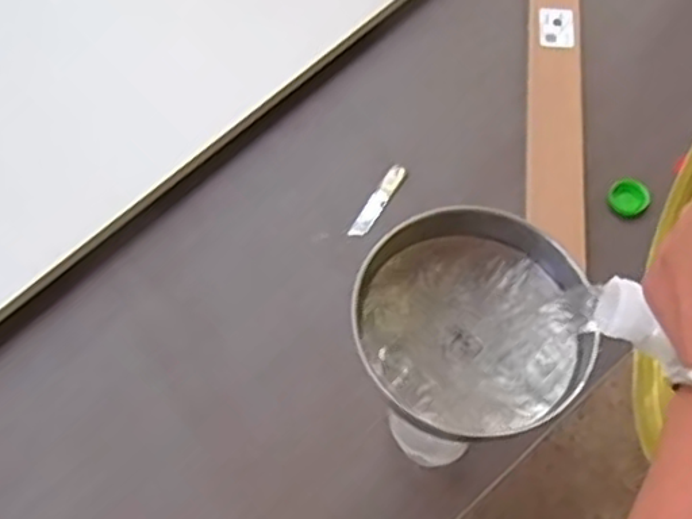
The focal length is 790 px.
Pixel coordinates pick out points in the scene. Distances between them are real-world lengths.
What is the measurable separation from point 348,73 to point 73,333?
44.1cm

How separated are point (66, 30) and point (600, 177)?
0.769 metres

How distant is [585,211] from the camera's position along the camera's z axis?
0.846 meters

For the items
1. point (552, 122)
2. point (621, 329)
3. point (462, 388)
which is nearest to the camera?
point (621, 329)

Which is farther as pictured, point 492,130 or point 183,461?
point 492,130

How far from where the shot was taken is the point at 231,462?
2.415 ft

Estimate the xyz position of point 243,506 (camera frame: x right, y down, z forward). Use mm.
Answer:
(-94, 226, 718)

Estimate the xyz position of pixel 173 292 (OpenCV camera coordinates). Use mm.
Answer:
(-178, 34, 806)

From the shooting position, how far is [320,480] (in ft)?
2.411

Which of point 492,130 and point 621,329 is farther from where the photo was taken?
point 492,130

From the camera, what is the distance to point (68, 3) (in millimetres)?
1113

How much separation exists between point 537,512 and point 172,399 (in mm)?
755

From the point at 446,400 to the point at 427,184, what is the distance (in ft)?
1.269

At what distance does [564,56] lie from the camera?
93.7 centimetres

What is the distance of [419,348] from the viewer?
1.783ft

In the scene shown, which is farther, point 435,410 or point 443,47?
point 443,47

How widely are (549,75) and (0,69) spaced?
766mm

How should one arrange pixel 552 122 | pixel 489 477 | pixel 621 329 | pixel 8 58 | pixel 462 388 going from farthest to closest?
pixel 8 58, pixel 552 122, pixel 489 477, pixel 462 388, pixel 621 329

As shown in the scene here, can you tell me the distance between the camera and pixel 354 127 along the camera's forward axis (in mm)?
908

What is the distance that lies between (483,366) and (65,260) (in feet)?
1.702

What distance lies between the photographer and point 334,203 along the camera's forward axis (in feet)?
2.818

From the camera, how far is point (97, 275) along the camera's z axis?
0.824 meters

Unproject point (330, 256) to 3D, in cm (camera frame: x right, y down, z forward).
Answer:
(-1.7, -0.4, 83.3)
